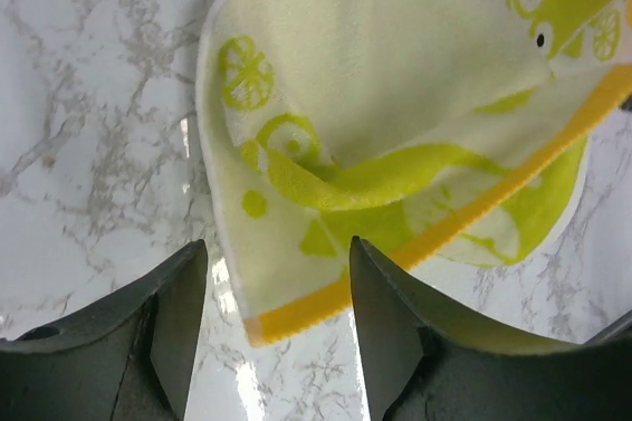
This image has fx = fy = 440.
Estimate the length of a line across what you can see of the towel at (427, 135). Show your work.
True size ≈ 17.4 cm
Endpoints: (200, 135), (584, 135)
Size in the image = 584 - 200 = 384 px
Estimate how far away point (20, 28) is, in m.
0.163
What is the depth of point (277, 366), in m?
0.257
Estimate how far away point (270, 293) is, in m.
0.207
